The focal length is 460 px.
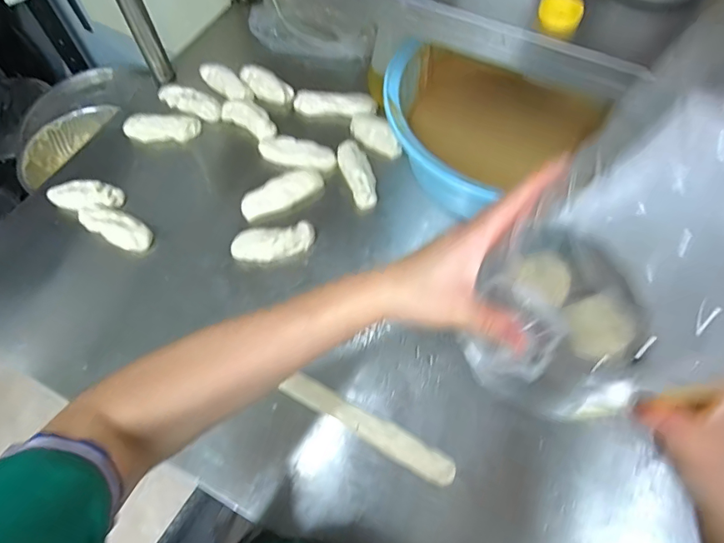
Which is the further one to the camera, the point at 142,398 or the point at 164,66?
the point at 164,66

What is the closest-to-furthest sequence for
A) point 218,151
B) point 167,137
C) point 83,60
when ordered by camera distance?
point 167,137 → point 218,151 → point 83,60

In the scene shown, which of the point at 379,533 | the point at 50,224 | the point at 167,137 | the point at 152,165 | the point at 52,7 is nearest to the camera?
the point at 379,533

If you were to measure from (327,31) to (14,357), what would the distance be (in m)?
1.525

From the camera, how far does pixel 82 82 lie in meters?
1.377

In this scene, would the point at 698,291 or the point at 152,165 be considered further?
the point at 152,165

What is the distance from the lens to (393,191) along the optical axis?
745mm

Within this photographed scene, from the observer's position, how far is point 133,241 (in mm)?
669

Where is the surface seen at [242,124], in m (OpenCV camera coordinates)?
(-0.201, -0.247, 0.778)

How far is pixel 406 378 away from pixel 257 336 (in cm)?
31.3

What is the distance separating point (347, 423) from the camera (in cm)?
56.2

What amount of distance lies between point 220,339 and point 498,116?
586 mm

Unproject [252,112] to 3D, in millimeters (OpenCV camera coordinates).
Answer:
(-188, -271, 792)

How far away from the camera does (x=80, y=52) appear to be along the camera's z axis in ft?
4.637

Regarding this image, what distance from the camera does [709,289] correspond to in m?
0.310

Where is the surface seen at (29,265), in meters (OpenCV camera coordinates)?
(-0.498, -0.009, 0.696)

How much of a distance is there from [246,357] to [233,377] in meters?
0.016

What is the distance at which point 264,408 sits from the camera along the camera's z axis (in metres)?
0.575

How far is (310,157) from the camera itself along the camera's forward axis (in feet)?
2.450

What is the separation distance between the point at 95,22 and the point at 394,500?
1.548 meters

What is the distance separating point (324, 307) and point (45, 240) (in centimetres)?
58.7

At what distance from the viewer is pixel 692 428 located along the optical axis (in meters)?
0.280

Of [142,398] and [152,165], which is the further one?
[152,165]
